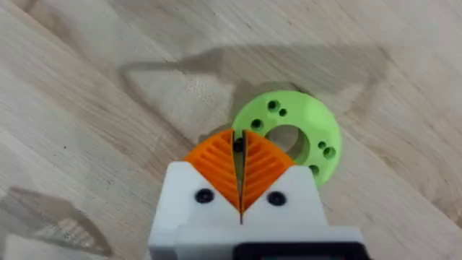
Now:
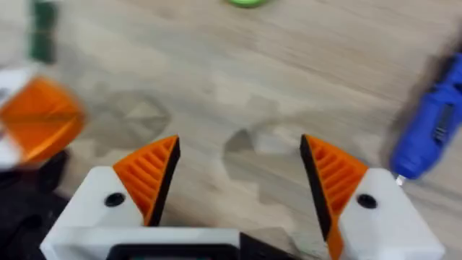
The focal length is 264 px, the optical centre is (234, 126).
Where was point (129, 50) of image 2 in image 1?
[54, 179]
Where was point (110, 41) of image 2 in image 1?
[20, 152]
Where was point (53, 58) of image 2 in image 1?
out of view
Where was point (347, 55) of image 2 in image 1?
out of view
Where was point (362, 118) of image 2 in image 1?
out of view
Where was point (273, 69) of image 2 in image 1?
out of view
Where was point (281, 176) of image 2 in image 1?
out of view
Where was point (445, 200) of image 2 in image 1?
out of view
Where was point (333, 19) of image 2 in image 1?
[376, 246]
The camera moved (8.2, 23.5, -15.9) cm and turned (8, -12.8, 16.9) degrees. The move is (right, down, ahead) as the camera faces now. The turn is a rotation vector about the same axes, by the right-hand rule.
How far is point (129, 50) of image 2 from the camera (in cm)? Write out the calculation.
In image 1: (54, 179)
Lens distortion: small
Without the rotation = (54, 179) rotated by (-8, 12.8, -16.9) degrees = (149, 250)
Parallax in y = 250 − 50 = 200 px
Pixels from centre = 250 − 126 = 124 px
Depth = (focal length × move down − pixels from centre × move ahead) ÷ parallax = (264 × 23.5 − 124 × (-15.9)) ÷ 200 = (6204 − (-1971.6)) ÷ 200 = 8175.6 ÷ 200 = 40.9 cm
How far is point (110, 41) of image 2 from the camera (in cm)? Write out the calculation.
In image 1: (20, 152)
Lens distortion: small
Without the rotation = (20, 152) rotated by (-8, 12.8, -16.9) degrees = (117, 231)
Parallax in y = 231 − 41 = 190 px
Pixels from centre = 231 − 126 = 105 px
Depth = (focal length × move down − pixels from centre × move ahead) ÷ parallax = (264 × 23.5 − 105 × (-15.9)) ÷ 190 = (6204 − (-1669.5)) ÷ 190 = 7873.5 ÷ 190 = 41.4 cm
